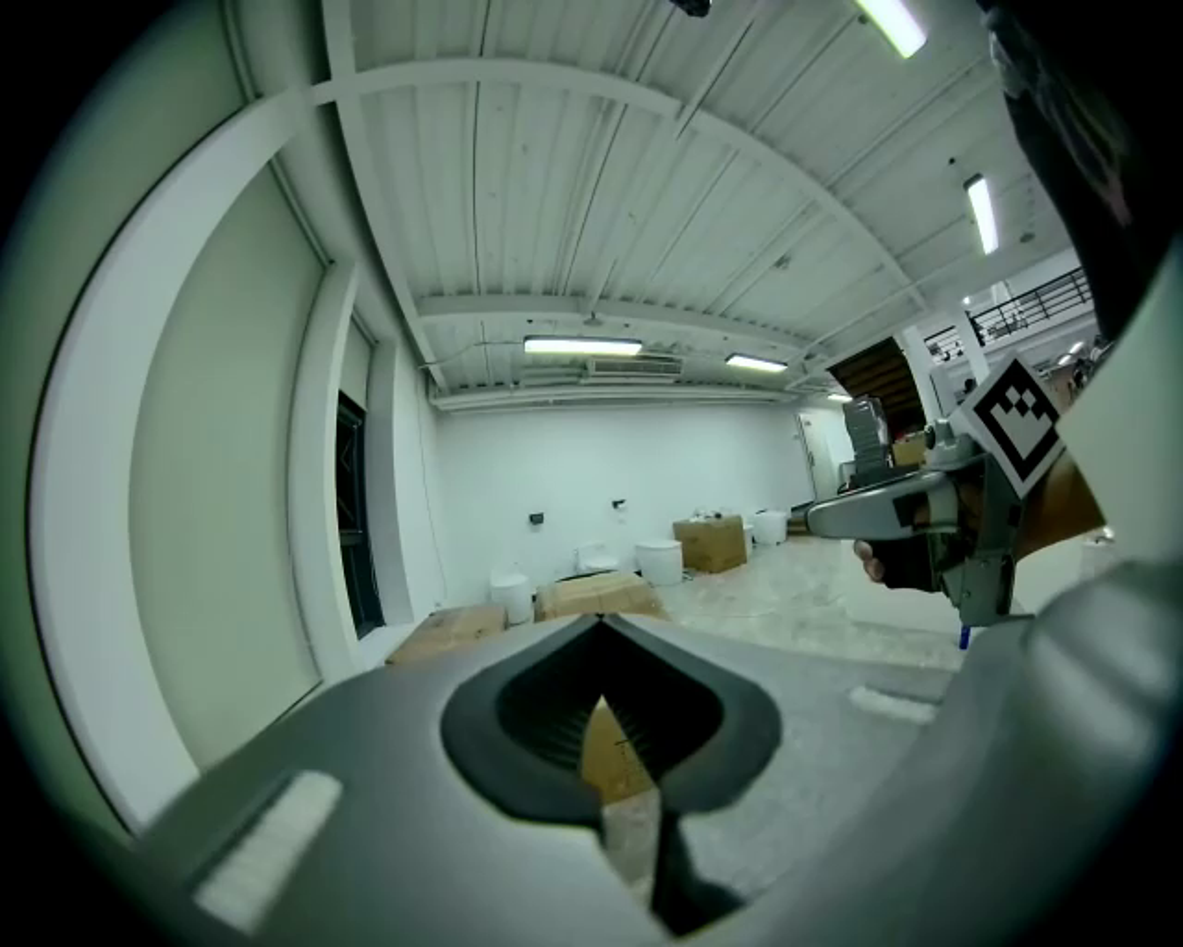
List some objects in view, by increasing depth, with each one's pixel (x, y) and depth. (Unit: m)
1. brown cardboard box: [448, 629]; 1.160 m
2. brown cardboard box: [625, 592]; 1.203 m
3. white cylindrical bin: [511, 590]; 2.436 m
4. white cylindrical bin: [658, 561]; 2.973 m
5. brown cardboard box: [712, 546]; 3.027 m
6. white cylindrical bin: [769, 526]; 3.718 m

